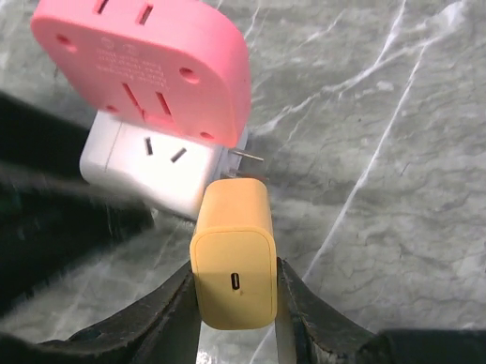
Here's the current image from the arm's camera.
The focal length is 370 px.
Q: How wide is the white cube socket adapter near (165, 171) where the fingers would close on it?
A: 0.03 m.
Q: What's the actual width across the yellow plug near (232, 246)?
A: 0.03 m.
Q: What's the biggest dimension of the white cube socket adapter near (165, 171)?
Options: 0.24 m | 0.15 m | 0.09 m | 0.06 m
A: 0.06 m
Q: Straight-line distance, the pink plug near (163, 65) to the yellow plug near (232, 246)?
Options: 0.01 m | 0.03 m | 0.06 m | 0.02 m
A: 0.06 m
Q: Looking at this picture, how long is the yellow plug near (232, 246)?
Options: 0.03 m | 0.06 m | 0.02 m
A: 0.06 m
